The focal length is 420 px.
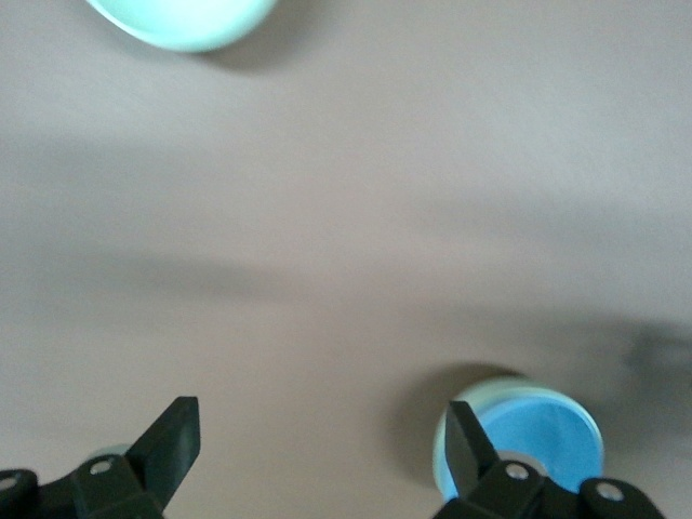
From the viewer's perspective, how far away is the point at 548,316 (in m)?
0.358

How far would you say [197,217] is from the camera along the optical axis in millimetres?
335

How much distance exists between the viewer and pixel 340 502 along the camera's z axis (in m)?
0.411

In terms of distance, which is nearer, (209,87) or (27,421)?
(209,87)

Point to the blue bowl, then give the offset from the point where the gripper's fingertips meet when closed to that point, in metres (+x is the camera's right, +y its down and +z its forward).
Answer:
(547,431), offset (0.174, 0.076, 0.179)

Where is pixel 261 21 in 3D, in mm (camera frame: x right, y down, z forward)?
(-63, -173, 296)

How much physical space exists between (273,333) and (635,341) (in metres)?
0.316

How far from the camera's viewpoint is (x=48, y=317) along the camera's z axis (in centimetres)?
35.8

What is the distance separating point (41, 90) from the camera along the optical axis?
308 mm

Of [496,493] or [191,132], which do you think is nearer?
[496,493]

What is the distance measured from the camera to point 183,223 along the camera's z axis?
0.336 metres

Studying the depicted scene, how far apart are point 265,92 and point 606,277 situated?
1.024ft

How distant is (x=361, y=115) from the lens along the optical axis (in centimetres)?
31.4

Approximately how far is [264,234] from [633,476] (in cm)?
41.6

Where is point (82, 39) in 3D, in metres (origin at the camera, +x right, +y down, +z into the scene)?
(-0.193, -0.162, 0.300)

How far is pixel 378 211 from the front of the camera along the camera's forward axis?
0.334m

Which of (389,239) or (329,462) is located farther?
(329,462)

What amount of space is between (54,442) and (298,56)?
0.411 m
